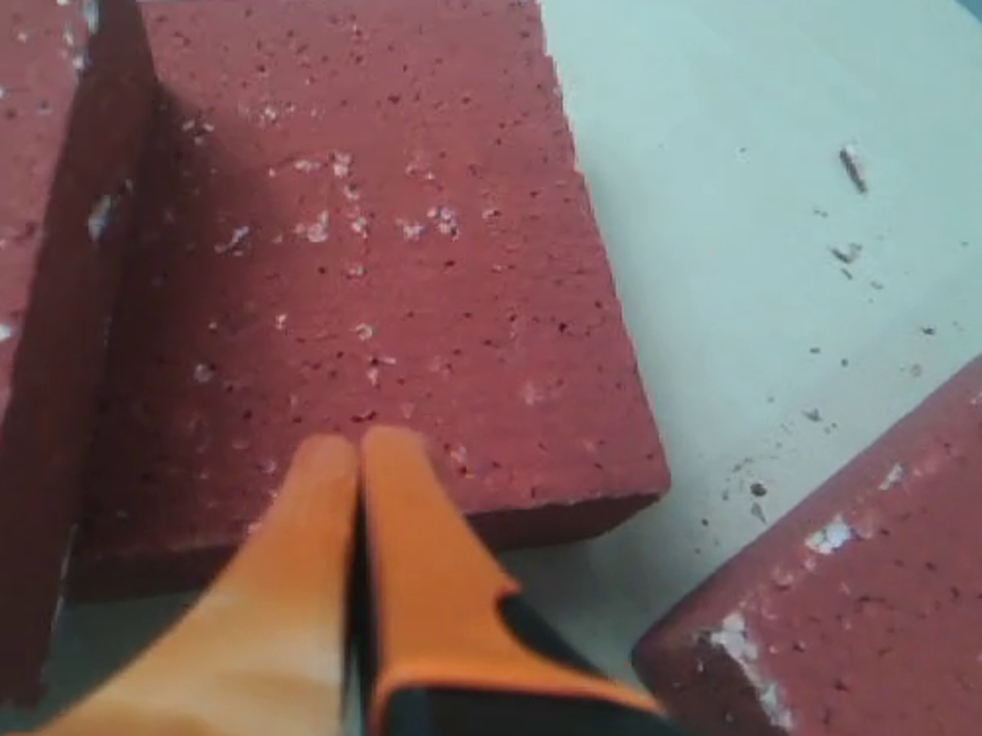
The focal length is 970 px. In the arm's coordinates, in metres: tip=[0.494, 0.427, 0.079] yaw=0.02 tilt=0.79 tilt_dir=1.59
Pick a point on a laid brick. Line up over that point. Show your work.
Laid brick: at (841, 642)
Going straight down, the gripper lands at: (355, 585)
Gap right in the image ≈ 0.080 m
Gap up in the image ≈ -0.012 m
Image right, in the arm's axes = (cos(yaw), sin(yaw)) = (cos(0.02), sin(0.02)) = (1.000, 0.020)
Image up, in the arm's axes = (-sin(yaw), cos(yaw)) = (-0.020, 1.000)
Move = gap right × image right + gap up × image up = 0.080 × (1.000, 0.020) + (-0.012) × (-0.020, 1.000) = (0.080, -0.010) m
Goal = tip + move = (0.494, 0.427) + (0.080, -0.010) = (0.574, 0.417) m
Length of the move = √(0.080² + (-0.010)²) = 0.081 m
Lined up already (within 0.02 m)? 0.081 ≥ 0.02, so no
